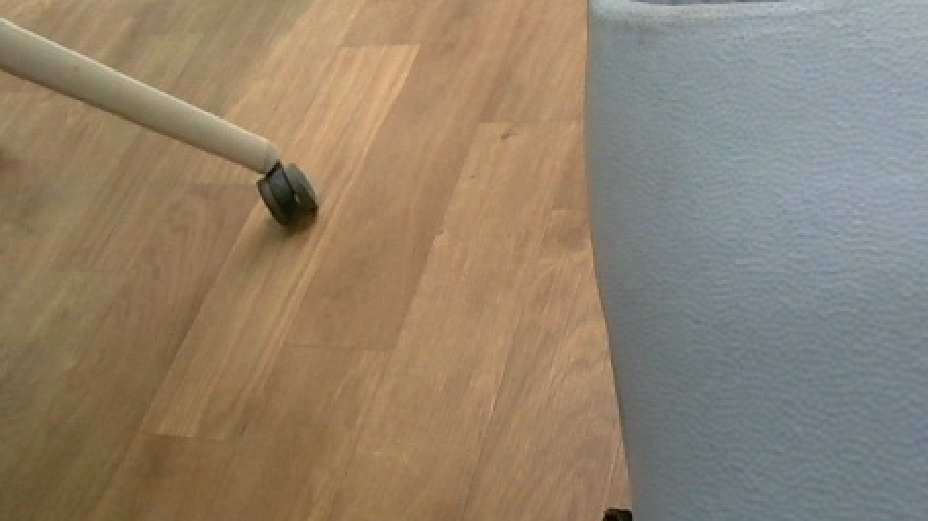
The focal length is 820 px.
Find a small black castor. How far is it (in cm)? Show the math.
Position in the image: (287, 195)
Edge pixels: (272, 167), (300, 217)
Span in the image = √((300 - 272)² + (217 - 167)²) = 57 px
Actual span ≈ 5.4 cm
Distance from the camera = focal length × actual span / span in the image = 820 × 5.4 / 57 = 77.7 cm
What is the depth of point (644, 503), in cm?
7.2
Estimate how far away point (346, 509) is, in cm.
62.3
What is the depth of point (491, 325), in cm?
69.3
